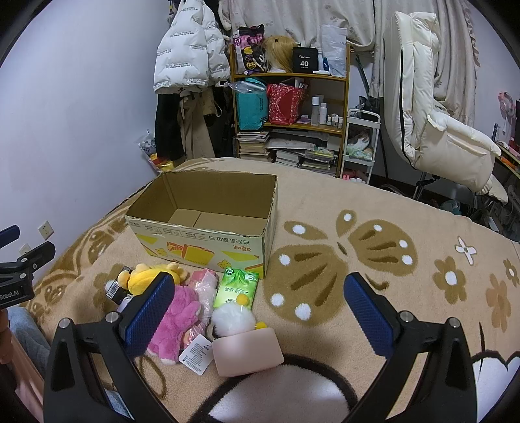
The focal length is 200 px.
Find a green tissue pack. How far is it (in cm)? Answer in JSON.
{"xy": [237, 286], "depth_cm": 28.0}
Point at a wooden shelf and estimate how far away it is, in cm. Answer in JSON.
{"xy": [319, 128], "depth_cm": 106.5}
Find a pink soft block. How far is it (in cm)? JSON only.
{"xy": [249, 351], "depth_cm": 19.1}
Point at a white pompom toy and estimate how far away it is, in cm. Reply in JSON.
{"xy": [234, 320], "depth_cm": 22.6}
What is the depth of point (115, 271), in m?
0.322
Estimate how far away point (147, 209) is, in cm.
34.5
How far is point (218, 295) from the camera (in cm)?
27.0
